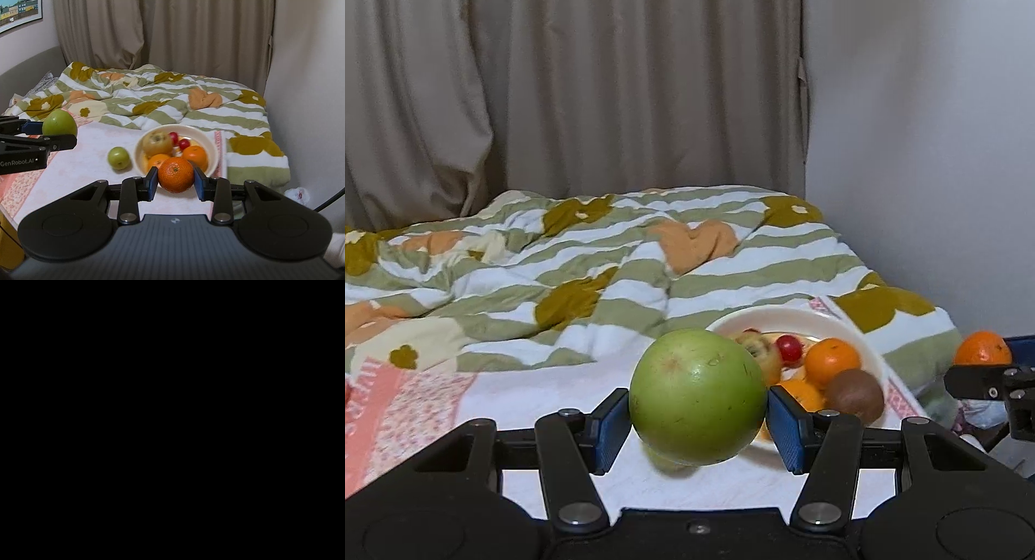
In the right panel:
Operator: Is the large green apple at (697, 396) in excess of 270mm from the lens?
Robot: no
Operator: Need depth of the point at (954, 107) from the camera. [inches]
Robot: 27.8in
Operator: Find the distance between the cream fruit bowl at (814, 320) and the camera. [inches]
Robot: 17.8in
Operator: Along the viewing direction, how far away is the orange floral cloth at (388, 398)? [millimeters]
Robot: 386mm
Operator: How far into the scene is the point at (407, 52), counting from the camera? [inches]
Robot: 35.6in
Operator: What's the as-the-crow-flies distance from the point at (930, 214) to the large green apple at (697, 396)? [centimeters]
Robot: 96.6cm
